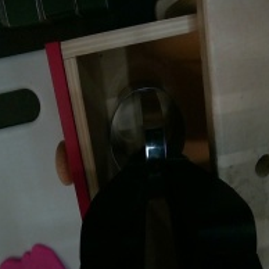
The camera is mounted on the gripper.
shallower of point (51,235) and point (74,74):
Point (74,74).
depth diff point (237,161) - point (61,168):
-4.4 cm.
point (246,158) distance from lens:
10.4 cm.
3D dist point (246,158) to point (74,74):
8.9 cm.
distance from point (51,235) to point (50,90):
10.5 cm.
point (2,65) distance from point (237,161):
18.4 cm.
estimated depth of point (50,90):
18.8 cm.
